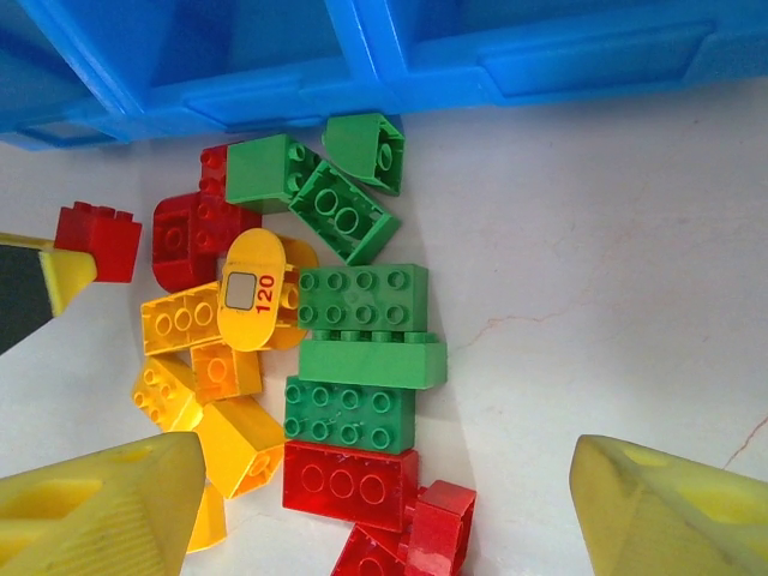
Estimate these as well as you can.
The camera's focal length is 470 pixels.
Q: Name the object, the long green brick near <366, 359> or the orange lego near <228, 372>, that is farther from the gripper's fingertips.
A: The orange lego
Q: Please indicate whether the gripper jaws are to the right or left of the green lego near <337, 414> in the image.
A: Right
